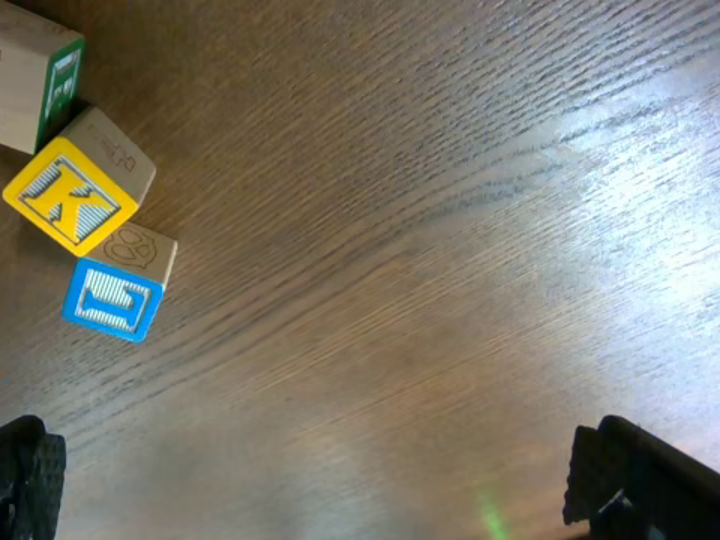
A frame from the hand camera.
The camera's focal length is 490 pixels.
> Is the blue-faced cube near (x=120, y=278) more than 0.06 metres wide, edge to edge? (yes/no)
no
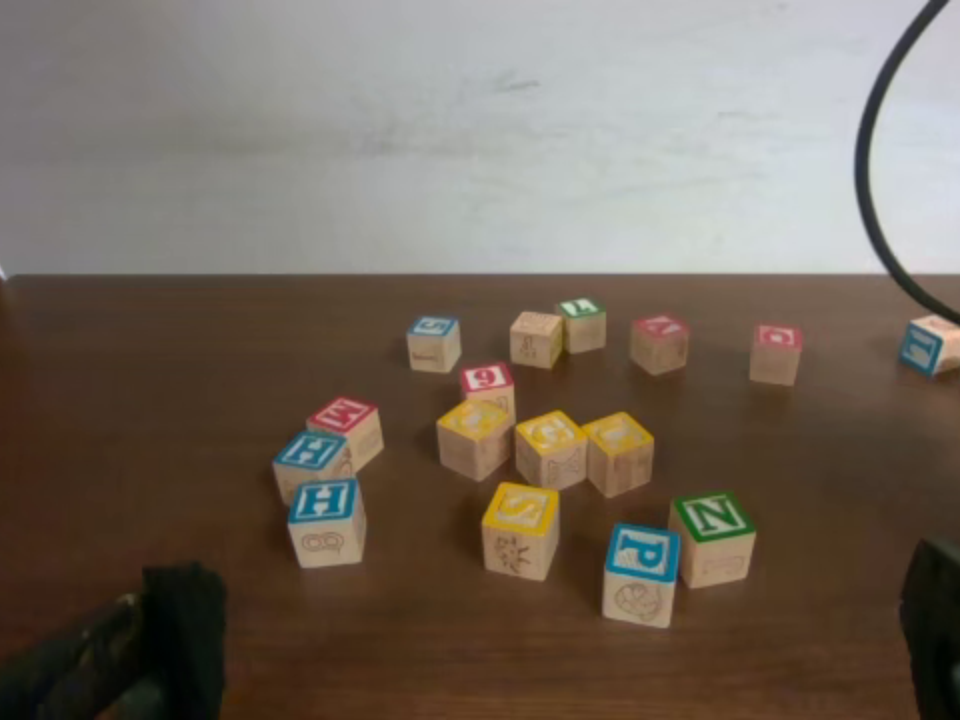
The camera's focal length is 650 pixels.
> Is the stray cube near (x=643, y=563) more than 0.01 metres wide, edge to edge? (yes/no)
yes
